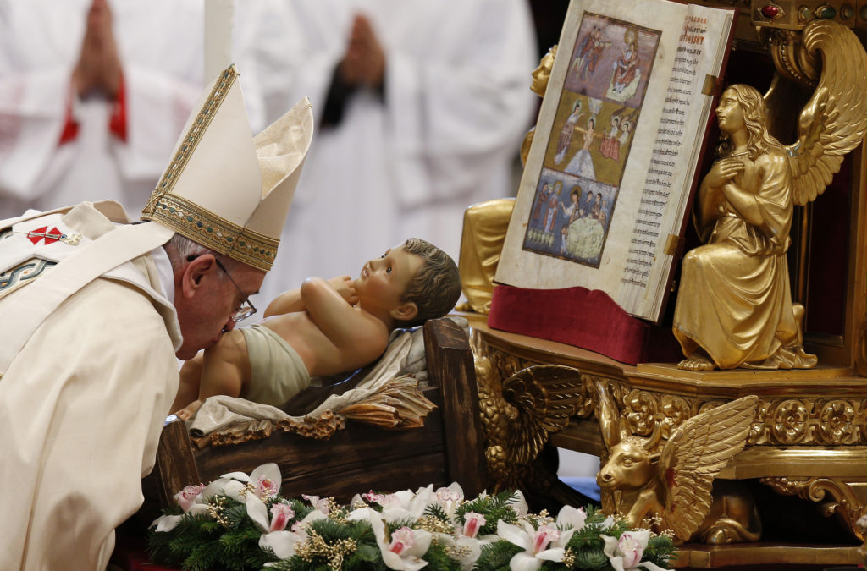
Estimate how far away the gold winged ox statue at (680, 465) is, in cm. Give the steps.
Endpoints: (598, 414), (755, 414)
Physical size ≈ 23.8 cm
Apparent size = 755 − 598 = 157 px
Focal length ≈ 7080 px
Distance = focal length × physical size / apparent size = 7080 × 23.8 / 157 = 1073.3 cm
